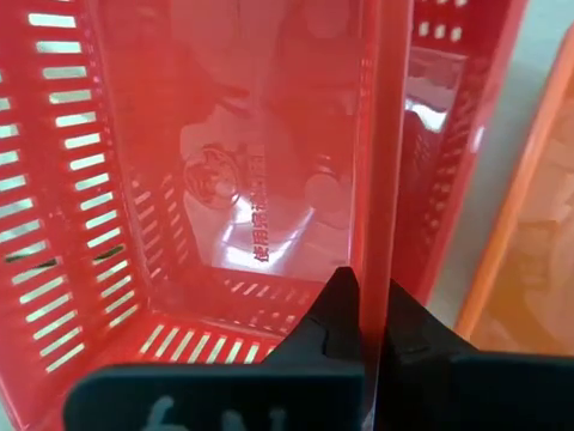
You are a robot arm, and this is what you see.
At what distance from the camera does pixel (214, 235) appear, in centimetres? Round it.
Close to 17 centimetres.

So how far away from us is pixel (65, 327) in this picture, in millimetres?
Roughly 148 millimetres from the viewpoint.

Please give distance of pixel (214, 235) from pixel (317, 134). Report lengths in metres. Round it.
About 0.06 metres, straight-line.

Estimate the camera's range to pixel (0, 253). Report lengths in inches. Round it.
Close to 5 inches.

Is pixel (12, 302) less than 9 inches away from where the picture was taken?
Yes.

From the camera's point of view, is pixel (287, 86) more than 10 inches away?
No.

